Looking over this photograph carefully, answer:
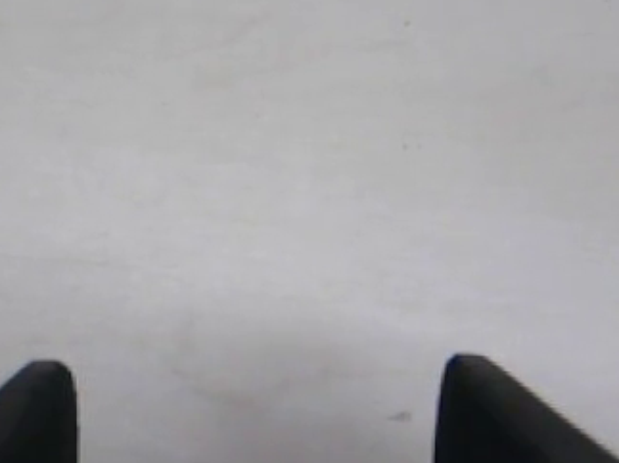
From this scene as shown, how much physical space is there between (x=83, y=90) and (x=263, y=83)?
0.140 ft

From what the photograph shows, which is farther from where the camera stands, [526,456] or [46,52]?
[46,52]

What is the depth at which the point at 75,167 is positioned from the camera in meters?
0.216

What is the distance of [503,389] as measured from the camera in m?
0.109

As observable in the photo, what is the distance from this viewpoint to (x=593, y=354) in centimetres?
21.2

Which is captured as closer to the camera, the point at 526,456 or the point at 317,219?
the point at 526,456

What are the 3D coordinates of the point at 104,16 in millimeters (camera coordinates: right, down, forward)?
(-49, -52, 222)

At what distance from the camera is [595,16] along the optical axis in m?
0.224

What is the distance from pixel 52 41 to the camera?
0.221 meters

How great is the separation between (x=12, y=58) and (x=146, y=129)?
3.7 cm

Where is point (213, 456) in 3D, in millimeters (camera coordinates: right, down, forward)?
(-21, 49, 207)

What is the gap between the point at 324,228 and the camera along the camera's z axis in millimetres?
215

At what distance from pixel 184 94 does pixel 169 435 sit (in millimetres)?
78

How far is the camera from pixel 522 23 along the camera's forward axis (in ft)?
0.734

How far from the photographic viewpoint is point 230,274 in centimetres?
21.3

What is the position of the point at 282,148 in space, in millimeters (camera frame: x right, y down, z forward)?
(-6, -19, 218)

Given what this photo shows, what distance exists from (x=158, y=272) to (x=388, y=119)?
0.064m

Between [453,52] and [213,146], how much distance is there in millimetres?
60

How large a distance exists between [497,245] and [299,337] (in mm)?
49

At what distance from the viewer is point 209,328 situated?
0.693 feet

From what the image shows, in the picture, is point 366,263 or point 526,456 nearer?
point 526,456
